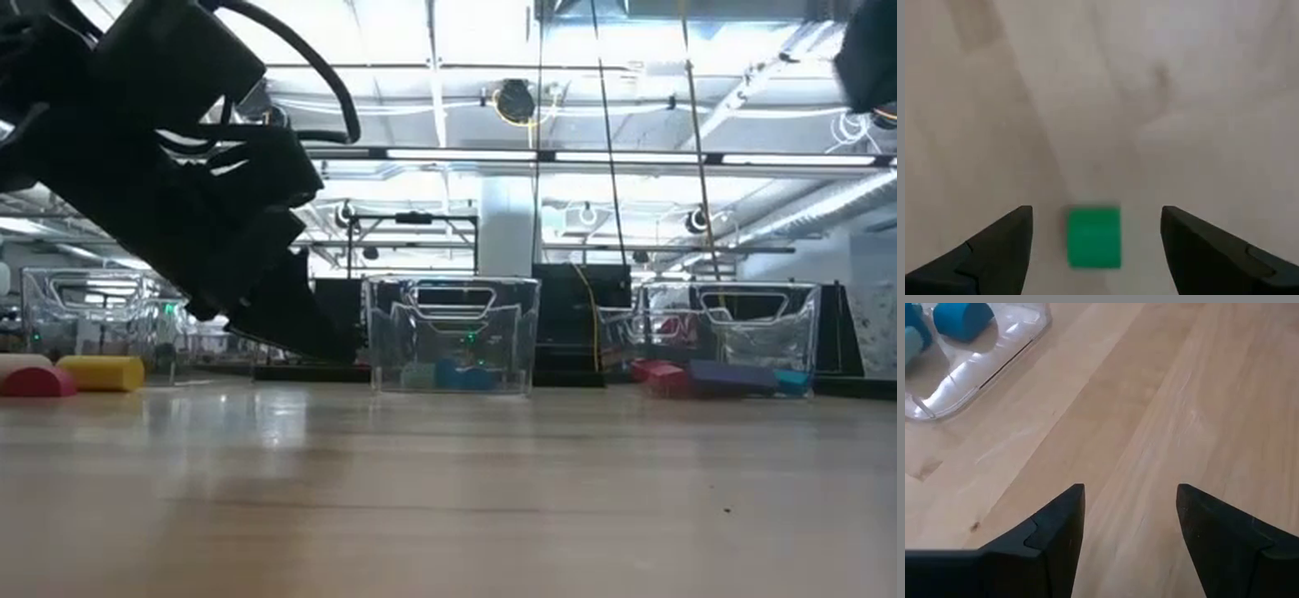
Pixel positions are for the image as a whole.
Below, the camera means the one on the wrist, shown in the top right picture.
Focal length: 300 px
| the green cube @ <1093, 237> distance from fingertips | 0.063 meters |
